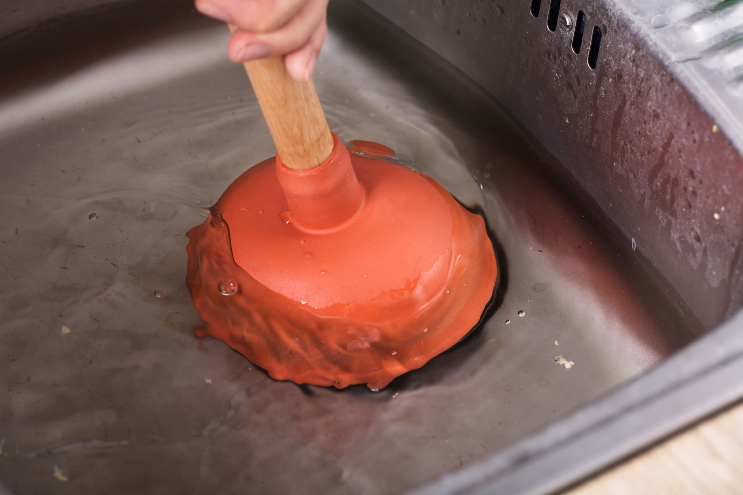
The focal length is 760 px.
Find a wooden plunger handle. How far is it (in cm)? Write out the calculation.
Pixel: (290, 113)
Opposite edges: (233, 26), (319, 164)
Span in pixels = sqrt((319 - 233)^2 + (164 - 26)^2) = 163 px
Physical span: about 6.6 cm
Depth = focal length * physical span / span in pixels = 760 * 6.6 / 163 = 30.8 cm
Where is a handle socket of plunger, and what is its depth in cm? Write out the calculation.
Pixel: (323, 191)
Opposite edges: (290, 211), (354, 172)
Span in pixels = sqrt((354 - 290)^2 + (211 - 172)^2) = 75 px
Physical span: about 3.4 cm
Depth = focal length * physical span / span in pixels = 760 * 3.4 / 75 = 34.5 cm
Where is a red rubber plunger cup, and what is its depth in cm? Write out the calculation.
Pixel: (336, 256)
Opposite edges: (233, 182), (456, 340)
Span in pixels = sqrt((456 - 233)^2 + (340 - 182)^2) = 273 px
Physical span: about 12.8 cm
Depth = focal length * physical span / span in pixels = 760 * 12.8 / 273 = 35.6 cm
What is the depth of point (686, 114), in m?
0.326
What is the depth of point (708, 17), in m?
0.339
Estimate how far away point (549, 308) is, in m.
0.387
